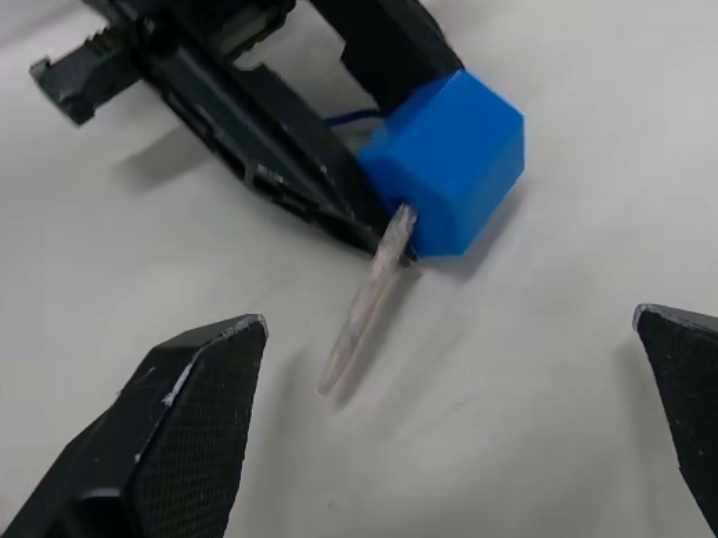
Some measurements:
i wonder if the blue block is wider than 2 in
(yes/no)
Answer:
No
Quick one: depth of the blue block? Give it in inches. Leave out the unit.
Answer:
4.5
